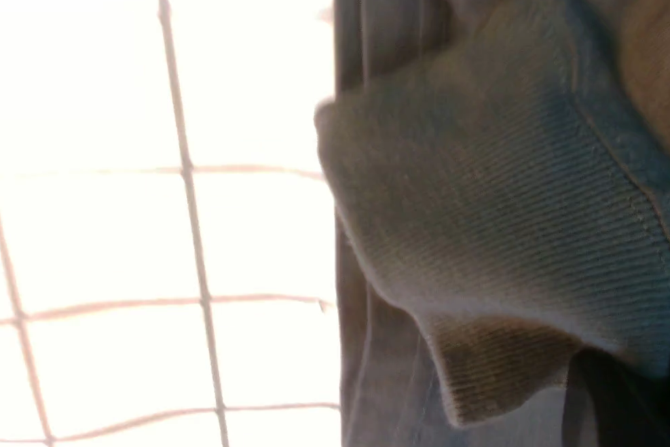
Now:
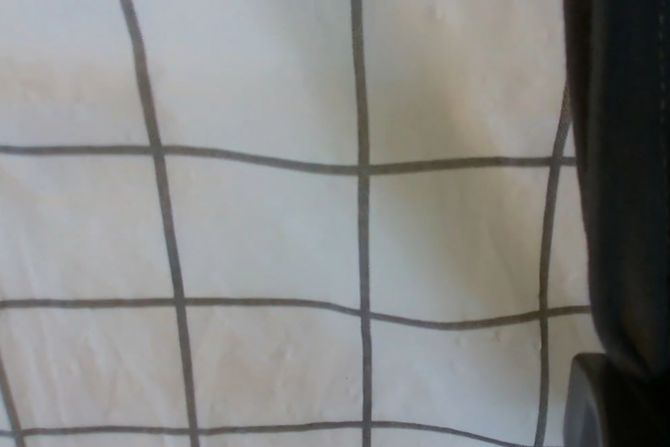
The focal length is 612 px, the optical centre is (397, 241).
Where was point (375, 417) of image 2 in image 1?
out of view
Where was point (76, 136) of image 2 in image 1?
out of view
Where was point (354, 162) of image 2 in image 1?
out of view
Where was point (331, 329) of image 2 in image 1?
out of view
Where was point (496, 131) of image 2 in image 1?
out of view
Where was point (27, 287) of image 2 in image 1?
out of view
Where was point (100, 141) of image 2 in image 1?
out of view
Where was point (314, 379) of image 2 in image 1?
out of view
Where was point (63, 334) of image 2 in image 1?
out of view
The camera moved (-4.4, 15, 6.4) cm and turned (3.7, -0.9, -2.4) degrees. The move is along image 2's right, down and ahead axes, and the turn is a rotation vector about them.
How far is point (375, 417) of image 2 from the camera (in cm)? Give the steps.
Match in image 1: out of view, so can't triangulate
Depth by eye ≈ 17.5 cm
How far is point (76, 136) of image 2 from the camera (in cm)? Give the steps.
Match in image 1: out of view, so can't triangulate
Depth by eye ≈ 14.1 cm
